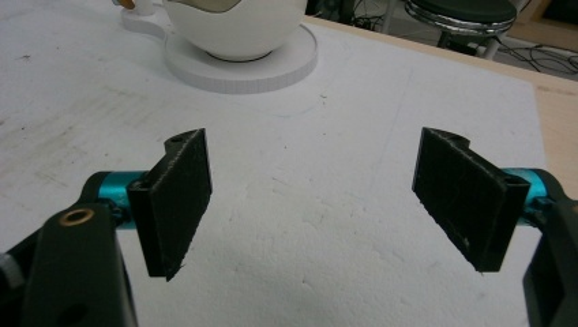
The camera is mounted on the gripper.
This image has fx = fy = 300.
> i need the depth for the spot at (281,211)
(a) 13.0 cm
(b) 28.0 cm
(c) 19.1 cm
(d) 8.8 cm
c
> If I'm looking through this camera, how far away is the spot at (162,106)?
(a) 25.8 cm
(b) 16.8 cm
a
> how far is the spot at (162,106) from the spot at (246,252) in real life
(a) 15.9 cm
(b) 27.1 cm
a
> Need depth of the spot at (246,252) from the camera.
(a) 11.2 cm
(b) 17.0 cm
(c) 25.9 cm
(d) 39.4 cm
b
